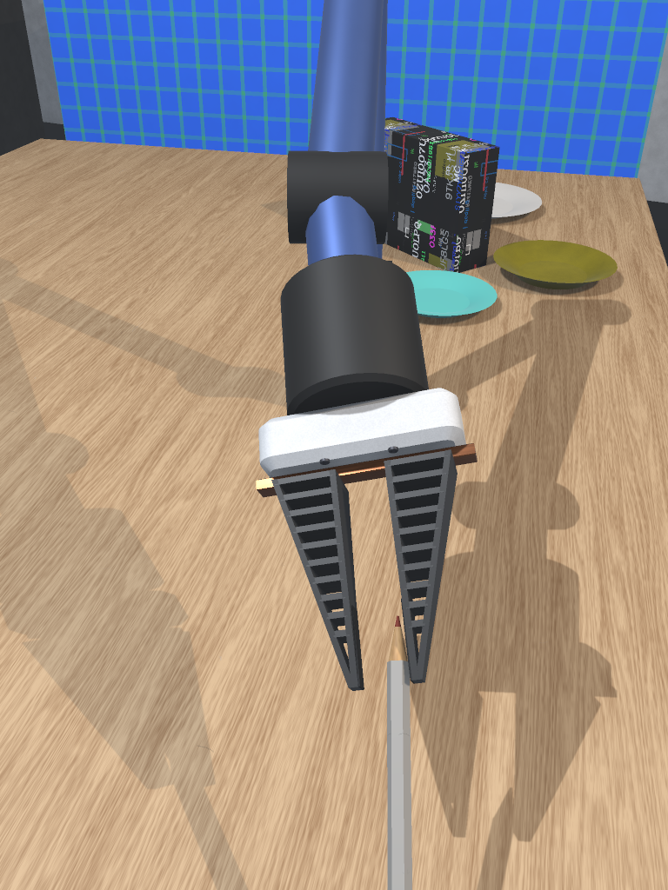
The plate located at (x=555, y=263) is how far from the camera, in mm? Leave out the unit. 1082
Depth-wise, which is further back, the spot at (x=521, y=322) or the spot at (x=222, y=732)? spot at (x=521, y=322)
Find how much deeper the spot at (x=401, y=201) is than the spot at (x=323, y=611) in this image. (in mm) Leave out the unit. 724
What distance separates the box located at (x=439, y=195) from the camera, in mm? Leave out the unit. 1031
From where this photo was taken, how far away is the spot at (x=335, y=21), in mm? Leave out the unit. 524
